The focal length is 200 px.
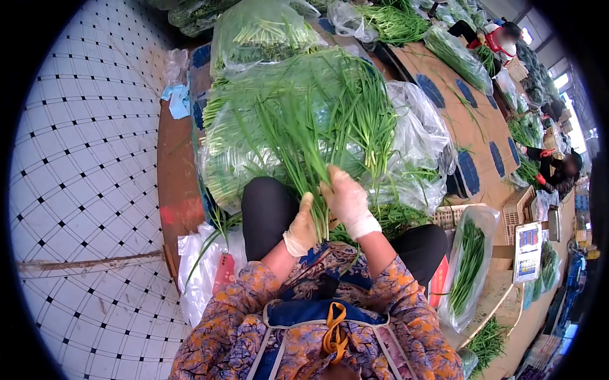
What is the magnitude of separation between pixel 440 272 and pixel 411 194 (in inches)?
12.27

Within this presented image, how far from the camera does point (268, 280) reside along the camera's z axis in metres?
0.357

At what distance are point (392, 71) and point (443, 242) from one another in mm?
1006

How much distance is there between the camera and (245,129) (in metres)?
0.487

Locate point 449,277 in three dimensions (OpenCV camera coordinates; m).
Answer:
(0.470, 0.251, 0.485)

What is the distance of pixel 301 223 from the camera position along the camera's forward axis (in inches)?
15.85

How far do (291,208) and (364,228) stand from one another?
19.6 centimetres

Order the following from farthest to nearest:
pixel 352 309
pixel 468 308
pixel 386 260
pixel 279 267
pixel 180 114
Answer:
pixel 180 114, pixel 468 308, pixel 279 267, pixel 386 260, pixel 352 309

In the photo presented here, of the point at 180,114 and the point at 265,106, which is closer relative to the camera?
the point at 265,106

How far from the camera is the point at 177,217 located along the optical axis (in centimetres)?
79.5

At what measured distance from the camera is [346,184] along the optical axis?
1.148 feet

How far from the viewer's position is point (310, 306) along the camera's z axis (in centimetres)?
26.9

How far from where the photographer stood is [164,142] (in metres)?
0.858

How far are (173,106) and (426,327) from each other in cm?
136.3

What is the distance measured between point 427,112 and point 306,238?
0.714 meters

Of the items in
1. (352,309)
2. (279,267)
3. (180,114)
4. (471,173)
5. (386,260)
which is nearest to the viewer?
(352,309)

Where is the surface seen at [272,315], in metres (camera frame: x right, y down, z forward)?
(-0.051, 0.166, 0.247)

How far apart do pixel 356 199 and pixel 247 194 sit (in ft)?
0.810

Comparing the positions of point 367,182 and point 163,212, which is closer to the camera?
point 367,182

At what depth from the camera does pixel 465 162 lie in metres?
0.741

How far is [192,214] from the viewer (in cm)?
81.9

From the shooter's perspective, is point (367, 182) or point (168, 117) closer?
point (367, 182)

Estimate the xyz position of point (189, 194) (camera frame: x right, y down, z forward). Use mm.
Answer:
(-587, -34, 845)
